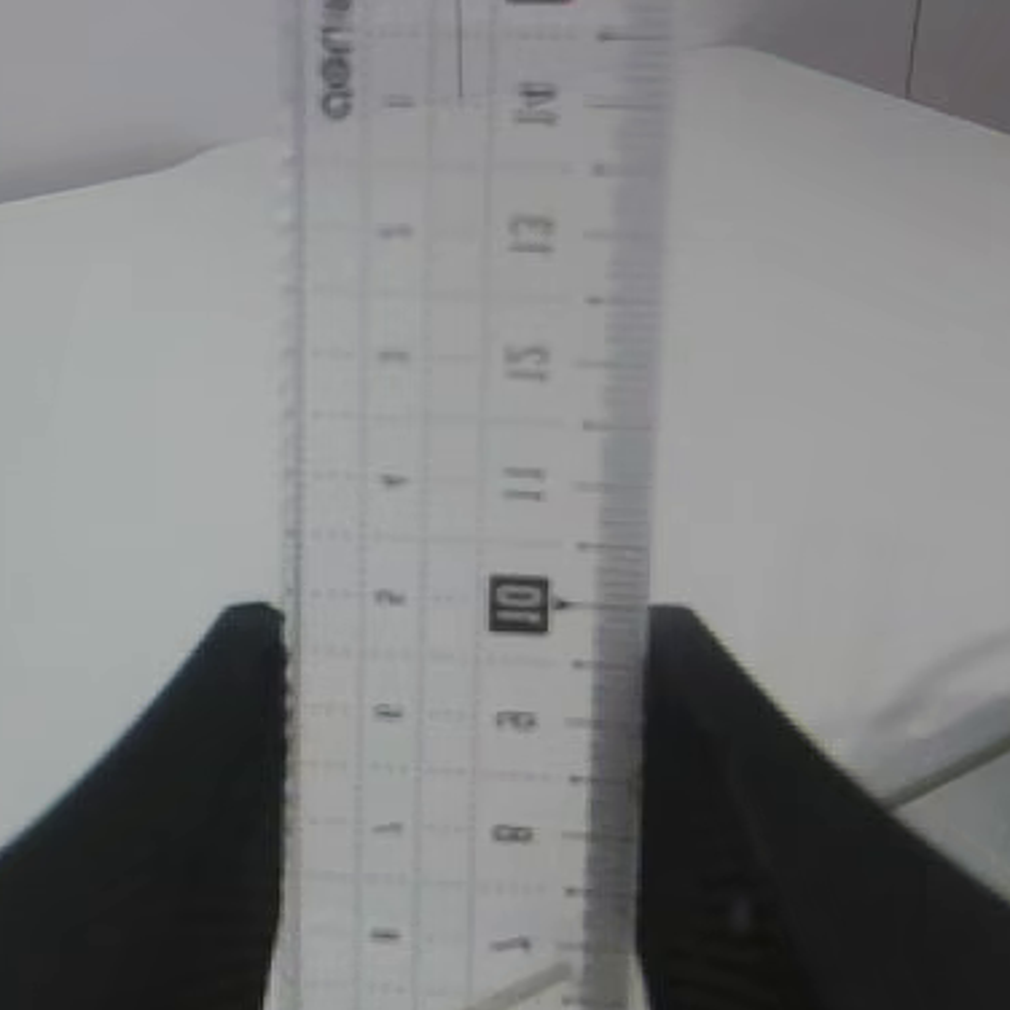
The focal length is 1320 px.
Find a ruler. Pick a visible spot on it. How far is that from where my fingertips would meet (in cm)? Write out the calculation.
Where the fingertips would meet: pixel (460, 699), depth ≈ 12.0 cm
Ruler: pixel (476, 44), depth ≈ 10.1 cm
Ahead = object depth - fingertip depth = 10.1 - 12.0 = -1.9 cm
Right of the fingertips ≈ 0.1 cm
Down from the fingertips ≈ -5.5 cm
Straight-line distance = √(ahead² + right² + down²) = √((-1.9)² + 0.1² + (-5.5)²) = 5.8 cm
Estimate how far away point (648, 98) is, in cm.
10.2
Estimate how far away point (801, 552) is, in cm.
43.4
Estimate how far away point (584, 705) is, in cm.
11.1
